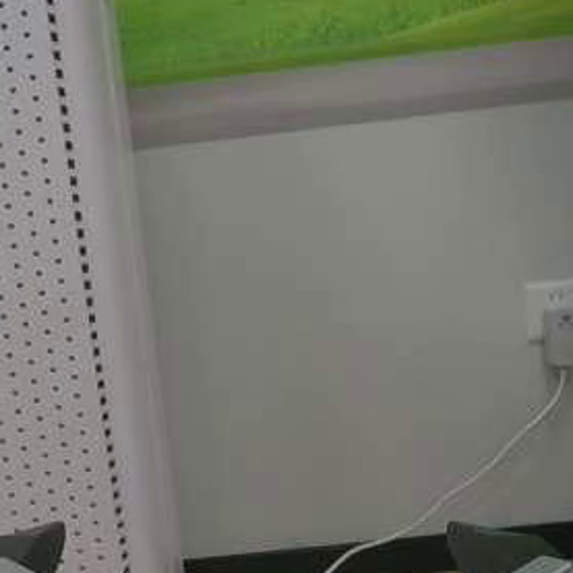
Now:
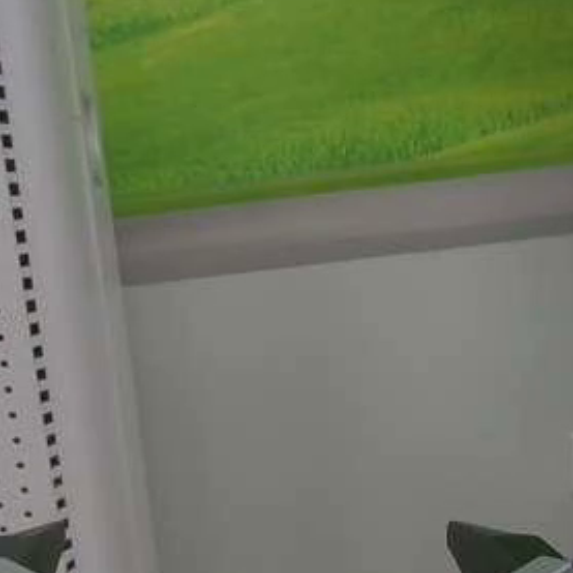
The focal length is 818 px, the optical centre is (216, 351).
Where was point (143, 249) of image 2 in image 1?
[148, 118]
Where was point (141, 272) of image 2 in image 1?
[146, 138]
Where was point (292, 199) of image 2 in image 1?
[278, 72]
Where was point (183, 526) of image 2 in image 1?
[182, 368]
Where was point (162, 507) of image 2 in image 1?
[164, 350]
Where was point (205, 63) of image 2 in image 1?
out of view
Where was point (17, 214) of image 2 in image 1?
out of view
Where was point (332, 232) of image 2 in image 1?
[313, 102]
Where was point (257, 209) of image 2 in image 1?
[247, 82]
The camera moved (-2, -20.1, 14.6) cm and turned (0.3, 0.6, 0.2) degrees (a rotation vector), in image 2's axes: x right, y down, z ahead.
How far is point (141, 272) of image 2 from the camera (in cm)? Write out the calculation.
Same point in image 1: (146, 138)
Lens distortion: small
Corrected for the turn = (146, 138) rotated by (-0.3, -0.6, -0.2) degrees = (137, 143)
Shift in y = 143 - 272 = -129 px
Pixels from centre = 143 - 351 = -208 px
Depth = (focal length * move down - pixels from centre * move ahead) / shift = (818 * (-20.1) - (-208) * 14.6) / (-129) = (-16441.8 - (-3036.8)) / (-129) = -13405 / (-129) = 103.9 cm
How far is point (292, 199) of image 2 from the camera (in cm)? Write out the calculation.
Same point in image 1: (278, 72)
Lens distortion: small
Corrected for the turn = (278, 72) rotated by (-0.3, -0.6, -0.2) degrees = (268, 77)
Shift in y = 77 - 199 = -122 px
Pixels from centre = 77 - 351 = -274 px
Depth = (focal length * move down - pixels from centre * move ahead) / shift = (818 * (-20.1) - (-274) * 14.6) / (-122) = (-16441.8 - (-4000.4)) / (-122) = -12441.4 / (-122) = 102.0 cm
